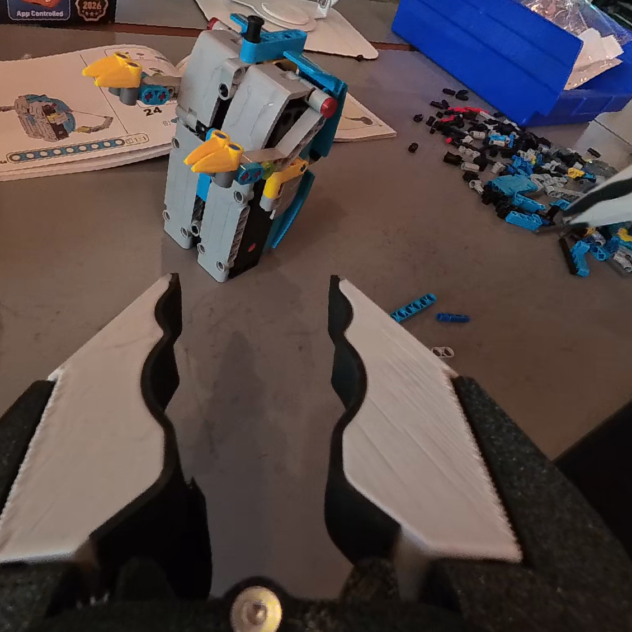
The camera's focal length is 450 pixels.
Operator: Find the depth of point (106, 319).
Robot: ~8.6 in.
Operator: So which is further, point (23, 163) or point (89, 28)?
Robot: Point (89, 28).
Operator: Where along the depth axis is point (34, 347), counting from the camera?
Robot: ~7.7 in.
